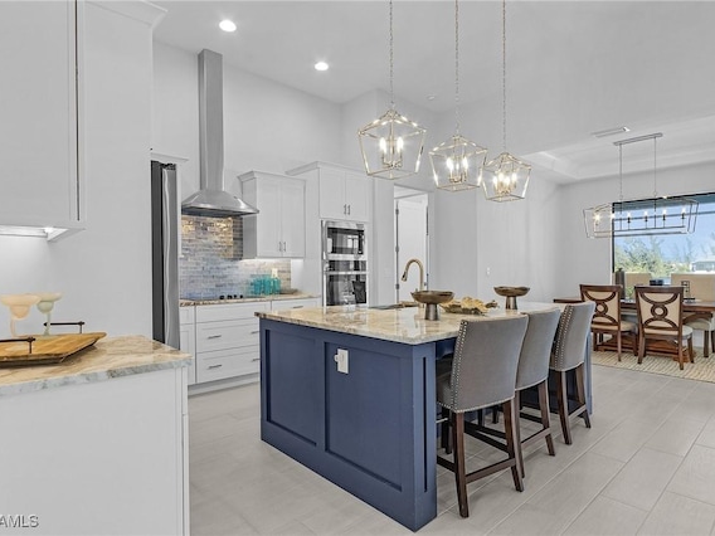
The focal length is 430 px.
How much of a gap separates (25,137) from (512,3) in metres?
3.92

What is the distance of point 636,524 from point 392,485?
3.77 ft

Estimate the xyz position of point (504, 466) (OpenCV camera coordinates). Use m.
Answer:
(0.77, 1.04, 2.27)

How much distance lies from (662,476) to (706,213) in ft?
20.0

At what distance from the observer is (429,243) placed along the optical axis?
654 centimetres

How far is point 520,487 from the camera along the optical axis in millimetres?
2338

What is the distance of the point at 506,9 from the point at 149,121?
329 cm

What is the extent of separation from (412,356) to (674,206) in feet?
23.7

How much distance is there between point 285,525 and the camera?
6.77 feet

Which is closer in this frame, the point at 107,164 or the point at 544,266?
the point at 107,164

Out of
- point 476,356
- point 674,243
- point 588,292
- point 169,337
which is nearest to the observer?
point 476,356

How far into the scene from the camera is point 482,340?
2.11 metres

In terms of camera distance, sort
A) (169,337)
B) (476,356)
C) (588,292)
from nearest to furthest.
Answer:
(476,356) → (169,337) → (588,292)

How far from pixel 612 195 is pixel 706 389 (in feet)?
14.4

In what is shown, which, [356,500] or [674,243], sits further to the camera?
[674,243]

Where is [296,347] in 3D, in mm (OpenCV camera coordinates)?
(-387, 506, 2737)

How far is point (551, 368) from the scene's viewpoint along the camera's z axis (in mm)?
2953

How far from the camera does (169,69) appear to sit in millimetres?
4522

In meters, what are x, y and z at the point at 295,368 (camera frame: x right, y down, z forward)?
(-0.40, 0.64, 2.76)

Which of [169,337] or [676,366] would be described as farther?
[676,366]

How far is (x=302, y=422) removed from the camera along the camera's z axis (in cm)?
272

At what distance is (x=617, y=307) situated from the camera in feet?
18.7

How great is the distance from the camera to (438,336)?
2064 millimetres
